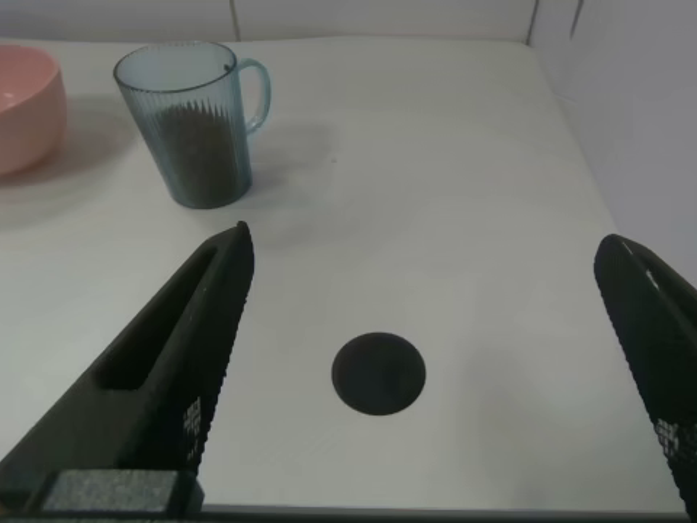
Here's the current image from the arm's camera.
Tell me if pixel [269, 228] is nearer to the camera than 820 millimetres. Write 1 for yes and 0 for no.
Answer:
1
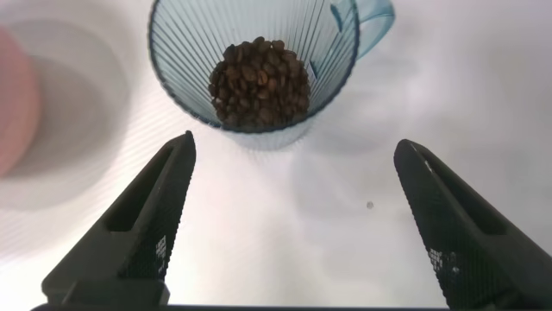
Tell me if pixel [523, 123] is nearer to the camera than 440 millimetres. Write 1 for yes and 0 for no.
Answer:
1
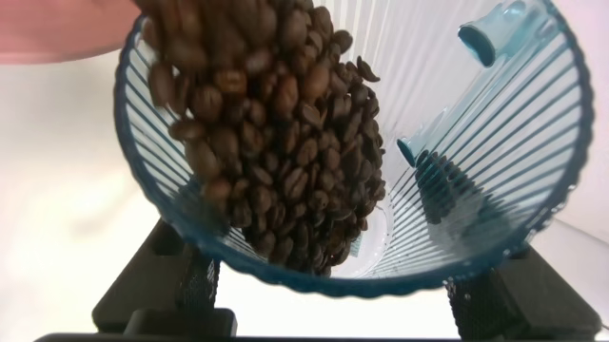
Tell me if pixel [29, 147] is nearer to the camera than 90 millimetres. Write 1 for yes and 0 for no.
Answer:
0
